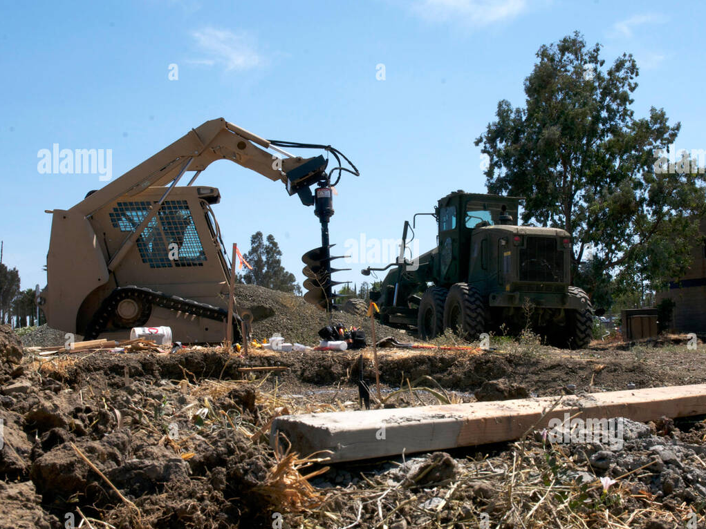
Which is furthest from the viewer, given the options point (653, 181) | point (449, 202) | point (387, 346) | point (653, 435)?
point (653, 181)

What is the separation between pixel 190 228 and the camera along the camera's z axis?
997 cm

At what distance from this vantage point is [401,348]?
919 cm

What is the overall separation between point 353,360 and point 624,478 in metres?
4.53

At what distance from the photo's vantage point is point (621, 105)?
77.2 feet

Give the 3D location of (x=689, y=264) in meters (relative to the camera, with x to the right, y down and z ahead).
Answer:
(11.90, -0.01, 22.99)

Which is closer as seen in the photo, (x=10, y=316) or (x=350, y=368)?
(x=350, y=368)

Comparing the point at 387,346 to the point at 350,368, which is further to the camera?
the point at 387,346

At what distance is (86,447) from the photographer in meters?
3.14

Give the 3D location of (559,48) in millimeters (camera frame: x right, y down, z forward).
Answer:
(7609, -7945, 24363)

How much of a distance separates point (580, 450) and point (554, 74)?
74.2ft

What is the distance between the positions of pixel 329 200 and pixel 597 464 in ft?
23.0

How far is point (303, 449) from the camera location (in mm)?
3195

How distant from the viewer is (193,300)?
976 cm

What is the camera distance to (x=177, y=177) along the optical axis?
33.5 feet

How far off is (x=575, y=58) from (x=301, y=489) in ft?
80.6

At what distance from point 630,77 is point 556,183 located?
4.88 metres

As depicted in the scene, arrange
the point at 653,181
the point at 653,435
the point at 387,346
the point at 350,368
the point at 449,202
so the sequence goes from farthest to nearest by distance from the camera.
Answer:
the point at 653,181, the point at 449,202, the point at 387,346, the point at 350,368, the point at 653,435

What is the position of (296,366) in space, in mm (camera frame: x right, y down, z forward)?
(-628, 1134, 7375)

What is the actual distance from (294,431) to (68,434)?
3.81ft

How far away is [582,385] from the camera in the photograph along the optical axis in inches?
268

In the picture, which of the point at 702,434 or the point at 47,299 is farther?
the point at 47,299

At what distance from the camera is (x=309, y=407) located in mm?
5071
